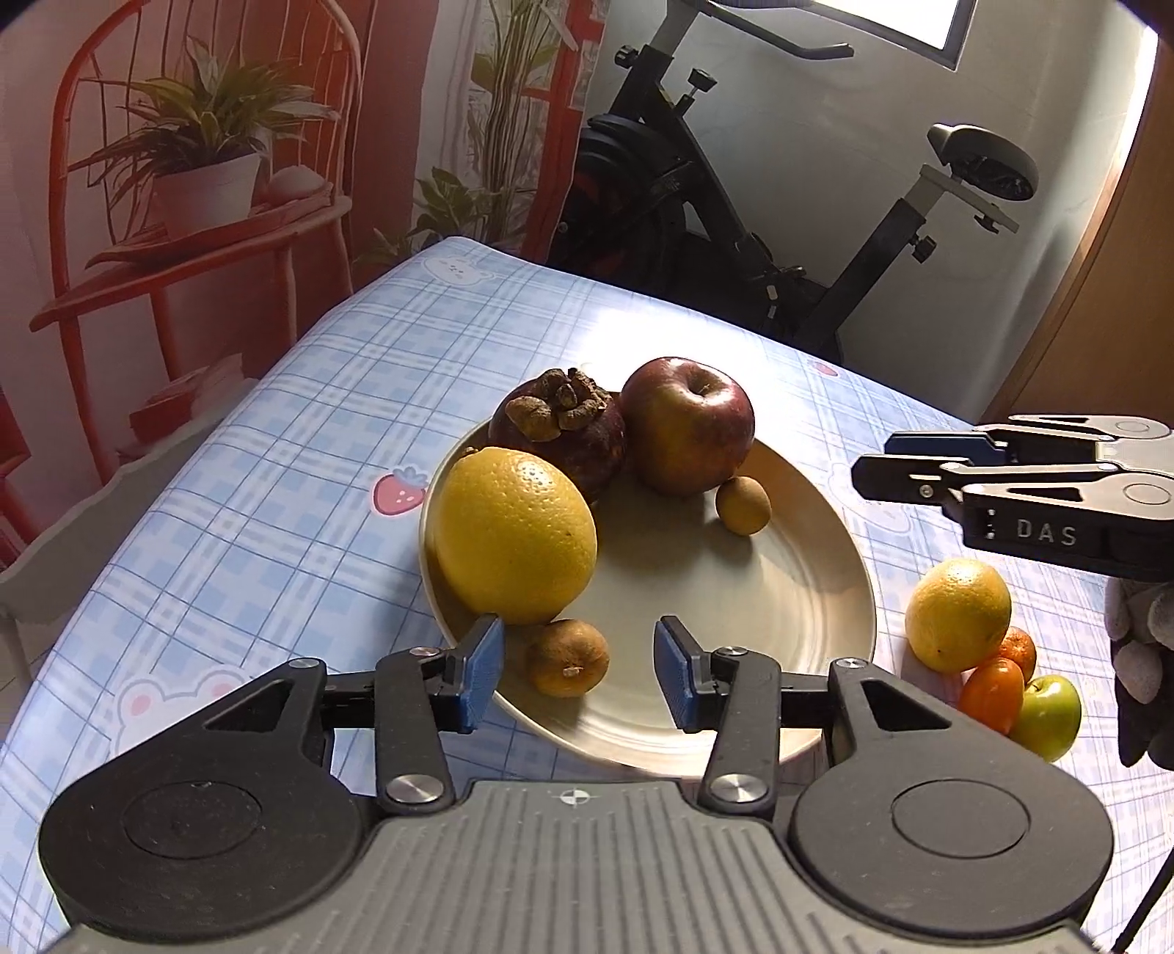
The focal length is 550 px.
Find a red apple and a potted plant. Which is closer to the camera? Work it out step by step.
Red apple: pixel (687, 415), depth ≈ 22.0 cm
Potted plant: pixel (202, 140), depth ≈ 38.5 cm
Compare the depths: 22.0 < 38.5
Closer to the camera: red apple
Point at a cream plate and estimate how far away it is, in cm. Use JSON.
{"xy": [789, 591], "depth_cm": 23.2}
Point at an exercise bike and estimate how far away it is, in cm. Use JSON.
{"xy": [642, 166], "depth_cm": 91.8}
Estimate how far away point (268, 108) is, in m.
0.425
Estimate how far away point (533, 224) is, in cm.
94.8
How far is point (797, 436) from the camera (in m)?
0.333
